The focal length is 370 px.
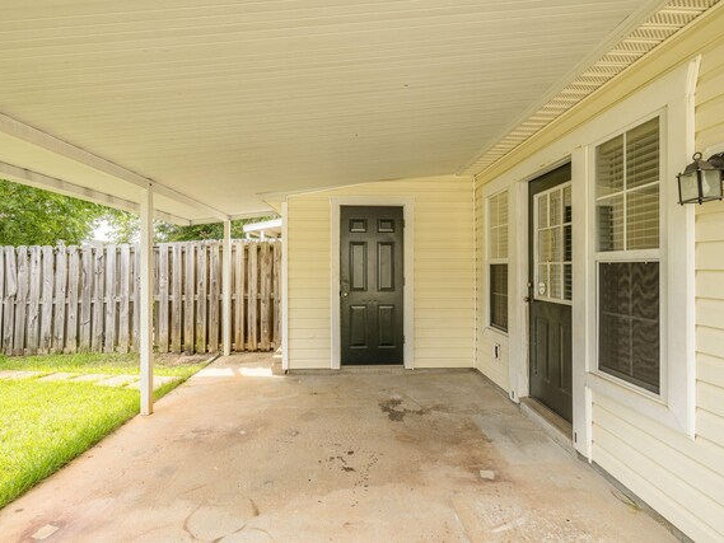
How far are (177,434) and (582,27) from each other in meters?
3.59

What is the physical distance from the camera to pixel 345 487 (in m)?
2.17

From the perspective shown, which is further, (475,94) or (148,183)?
(148,183)

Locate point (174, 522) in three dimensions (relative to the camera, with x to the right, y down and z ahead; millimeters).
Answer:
(-948, 1269, 1865)

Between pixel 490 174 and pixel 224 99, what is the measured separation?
308cm

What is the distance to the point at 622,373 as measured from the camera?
2.18 metres

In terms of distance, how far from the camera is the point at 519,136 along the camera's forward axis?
3.20m

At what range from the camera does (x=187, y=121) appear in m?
2.28

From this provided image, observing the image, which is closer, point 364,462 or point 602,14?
point 602,14

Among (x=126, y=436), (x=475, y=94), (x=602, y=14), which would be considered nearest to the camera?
(x=602, y=14)

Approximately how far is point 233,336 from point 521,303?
421 cm

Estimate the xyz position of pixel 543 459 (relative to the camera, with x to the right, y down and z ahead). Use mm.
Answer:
(1225, 1270, 2507)

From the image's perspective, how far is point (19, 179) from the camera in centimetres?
293

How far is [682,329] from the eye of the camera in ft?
5.73

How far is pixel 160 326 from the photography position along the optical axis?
218 inches

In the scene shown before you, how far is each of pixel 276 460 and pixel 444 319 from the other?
2792 millimetres

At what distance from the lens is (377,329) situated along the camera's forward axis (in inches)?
184

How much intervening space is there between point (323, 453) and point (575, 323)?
6.41ft

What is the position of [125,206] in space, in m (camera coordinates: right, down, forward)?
(-2.84, -0.78, 4.42)

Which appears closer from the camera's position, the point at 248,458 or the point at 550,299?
the point at 248,458

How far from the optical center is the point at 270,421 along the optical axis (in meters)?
3.13

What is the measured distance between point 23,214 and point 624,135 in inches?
352

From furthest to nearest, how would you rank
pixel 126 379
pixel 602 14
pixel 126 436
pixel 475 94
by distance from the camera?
pixel 126 379 > pixel 126 436 > pixel 475 94 > pixel 602 14
